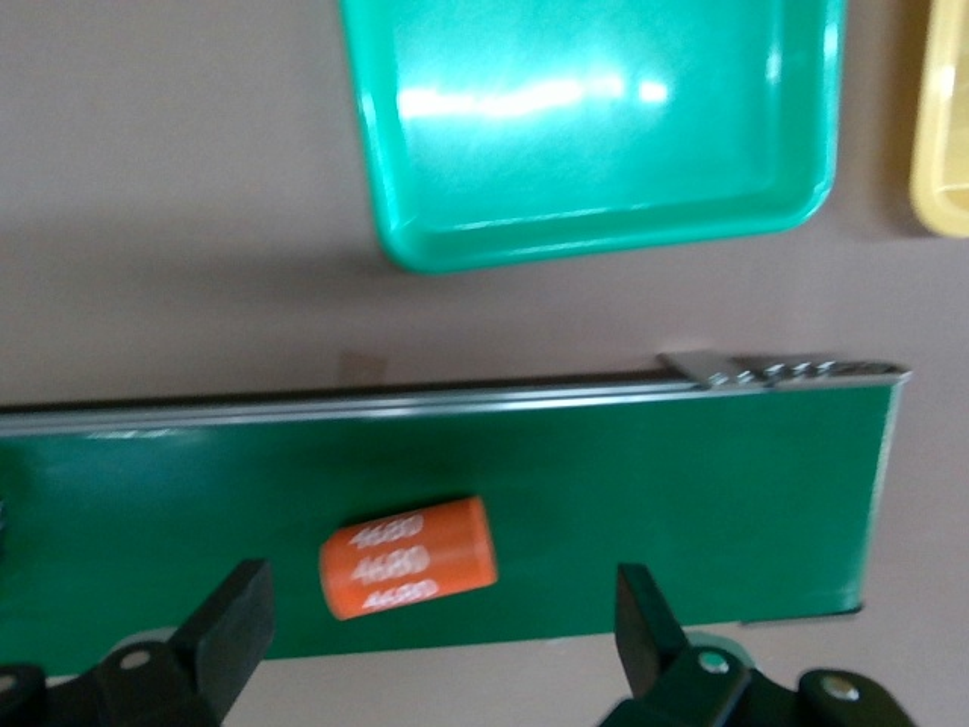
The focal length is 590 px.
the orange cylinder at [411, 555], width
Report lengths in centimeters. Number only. 4.6
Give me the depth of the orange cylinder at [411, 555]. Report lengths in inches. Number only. 11.7
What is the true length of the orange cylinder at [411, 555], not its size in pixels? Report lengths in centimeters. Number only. 8.8
